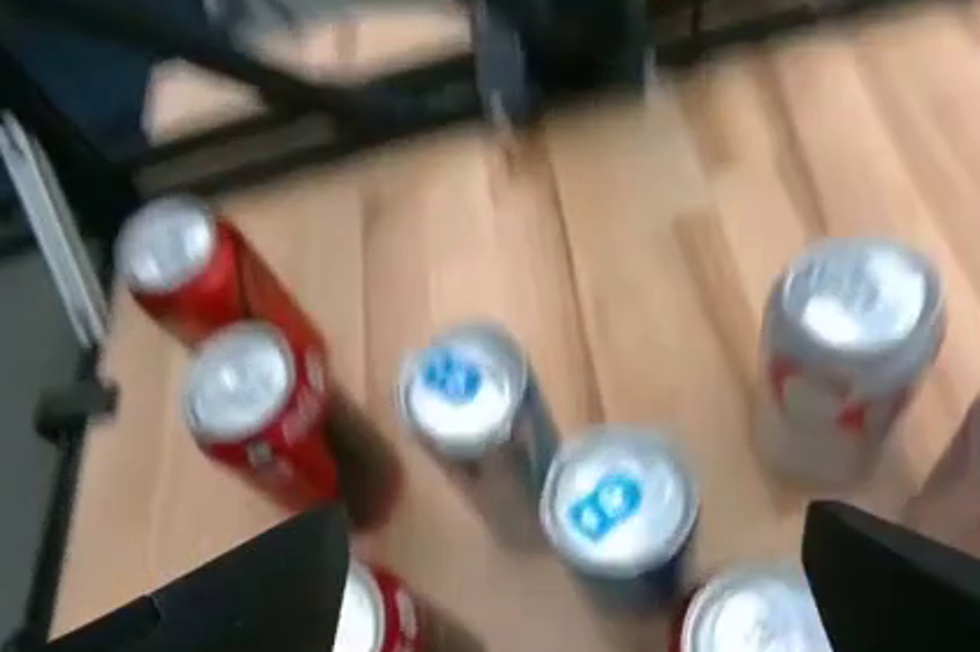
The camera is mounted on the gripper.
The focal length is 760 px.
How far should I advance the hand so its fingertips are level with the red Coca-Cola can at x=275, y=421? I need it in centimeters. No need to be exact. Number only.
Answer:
20
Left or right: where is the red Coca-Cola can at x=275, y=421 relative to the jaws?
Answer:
left
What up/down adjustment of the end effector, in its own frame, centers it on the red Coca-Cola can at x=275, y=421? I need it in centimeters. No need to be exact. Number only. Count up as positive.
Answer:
-6
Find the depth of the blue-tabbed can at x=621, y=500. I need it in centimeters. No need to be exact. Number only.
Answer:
25
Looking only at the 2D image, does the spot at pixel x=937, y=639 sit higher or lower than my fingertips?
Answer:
lower
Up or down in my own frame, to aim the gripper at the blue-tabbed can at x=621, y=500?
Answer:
down
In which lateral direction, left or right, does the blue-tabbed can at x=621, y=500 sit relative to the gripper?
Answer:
right
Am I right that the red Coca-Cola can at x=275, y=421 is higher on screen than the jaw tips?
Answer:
yes
